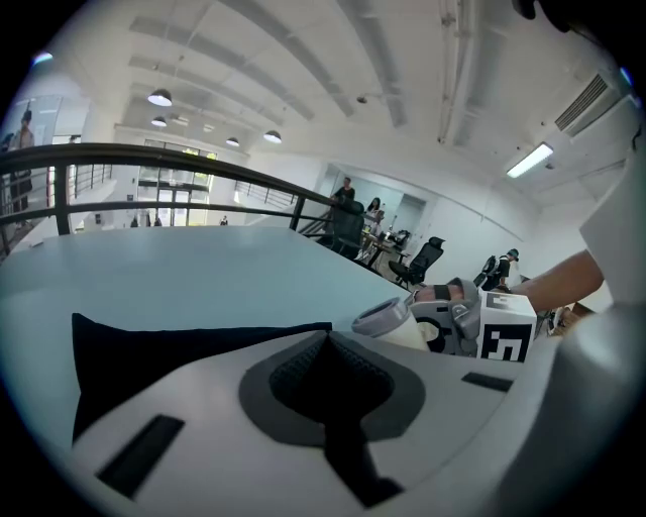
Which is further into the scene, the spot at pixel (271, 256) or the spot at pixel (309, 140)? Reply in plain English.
Of the spot at pixel (271, 256) and the spot at pixel (309, 140), the camera is farther from the spot at pixel (309, 140).
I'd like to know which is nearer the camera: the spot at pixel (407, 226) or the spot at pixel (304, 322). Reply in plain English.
In the depth comparison of the spot at pixel (407, 226) and the spot at pixel (304, 322), the closer one is the spot at pixel (304, 322).
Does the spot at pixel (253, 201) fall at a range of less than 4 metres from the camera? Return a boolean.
false
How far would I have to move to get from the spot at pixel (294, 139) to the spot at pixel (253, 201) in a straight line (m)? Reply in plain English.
The distance of the spot at pixel (294, 139) from the spot at pixel (253, 201) is about 3.16 metres.
